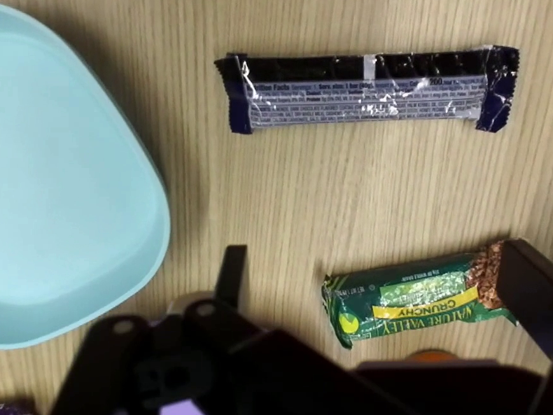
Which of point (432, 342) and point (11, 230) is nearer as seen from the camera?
point (11, 230)

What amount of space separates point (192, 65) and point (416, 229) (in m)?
0.17

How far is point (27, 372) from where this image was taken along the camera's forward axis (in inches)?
13.55

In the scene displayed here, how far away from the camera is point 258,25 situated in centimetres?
26.0

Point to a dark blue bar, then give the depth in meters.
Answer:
[371,90], 0.251 meters

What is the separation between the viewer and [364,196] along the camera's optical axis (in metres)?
0.29

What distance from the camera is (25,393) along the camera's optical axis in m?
0.35

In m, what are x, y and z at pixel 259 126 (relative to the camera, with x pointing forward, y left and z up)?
(0.264, 0.009, 0.046)

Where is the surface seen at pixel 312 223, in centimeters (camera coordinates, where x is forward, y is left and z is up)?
(30.0, -2.4, -1.1)

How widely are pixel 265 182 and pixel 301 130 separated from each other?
3.9 cm

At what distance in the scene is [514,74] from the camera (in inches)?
9.74

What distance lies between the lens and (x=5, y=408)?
33.9 centimetres

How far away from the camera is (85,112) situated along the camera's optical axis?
0.28 m

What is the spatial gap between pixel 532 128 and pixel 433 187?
6.6cm

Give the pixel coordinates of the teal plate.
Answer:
(18,169)

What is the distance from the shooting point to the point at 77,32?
264mm

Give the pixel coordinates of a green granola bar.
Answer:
(416, 296)

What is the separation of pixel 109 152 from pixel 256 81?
0.10 m

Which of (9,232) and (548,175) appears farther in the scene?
(9,232)

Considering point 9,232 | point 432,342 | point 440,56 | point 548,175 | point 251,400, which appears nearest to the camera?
point 251,400
